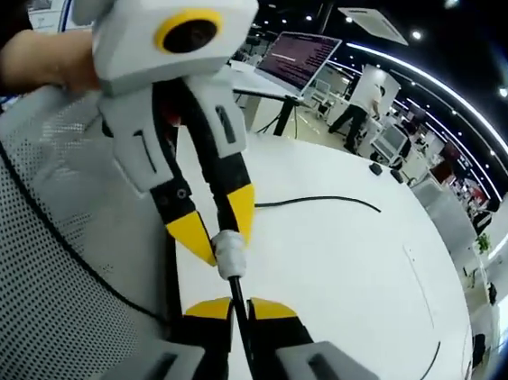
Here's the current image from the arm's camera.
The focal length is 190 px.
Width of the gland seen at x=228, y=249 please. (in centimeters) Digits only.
1.9
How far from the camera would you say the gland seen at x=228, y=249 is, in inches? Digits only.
4.7
